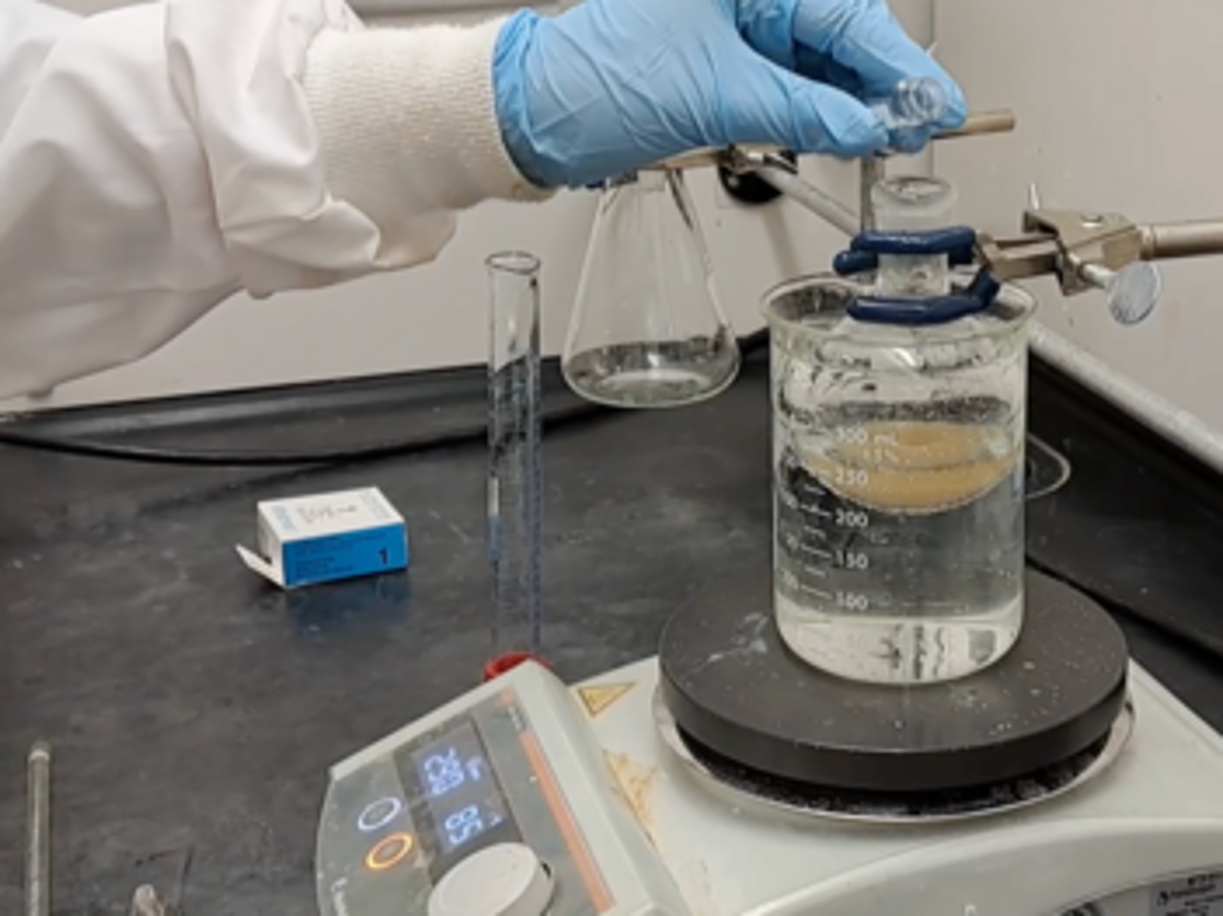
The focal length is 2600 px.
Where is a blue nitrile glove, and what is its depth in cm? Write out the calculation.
Pixel: (705, 67)
Opposite edges: (496, 92), (918, 47)
Size in the image = √((918 - 496)² + (92 - 47)²) = 424 px
Actual size ≈ 13.3 cm
Distance from the camera = focal length · actual size / size in the image = 2600 · 13.3 / 424 = 81.6 cm
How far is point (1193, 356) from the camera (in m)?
1.095
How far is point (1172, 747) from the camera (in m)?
0.730
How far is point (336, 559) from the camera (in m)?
0.976
